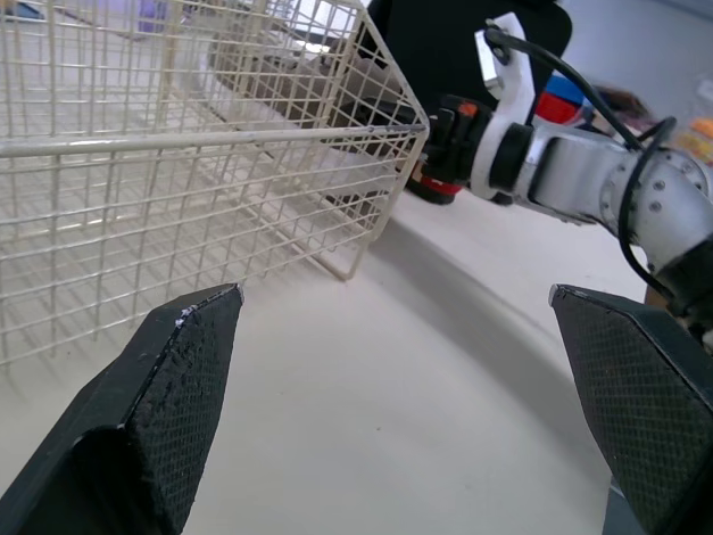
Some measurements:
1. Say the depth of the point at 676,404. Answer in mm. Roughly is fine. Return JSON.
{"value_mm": 63}
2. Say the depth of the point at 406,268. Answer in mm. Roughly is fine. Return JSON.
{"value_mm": 333}
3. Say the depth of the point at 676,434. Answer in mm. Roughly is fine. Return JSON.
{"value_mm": 63}
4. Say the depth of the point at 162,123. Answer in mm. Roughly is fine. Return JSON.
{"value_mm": 337}
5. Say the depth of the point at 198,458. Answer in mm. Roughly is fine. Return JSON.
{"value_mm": 74}
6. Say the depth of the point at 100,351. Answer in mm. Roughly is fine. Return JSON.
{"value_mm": 188}
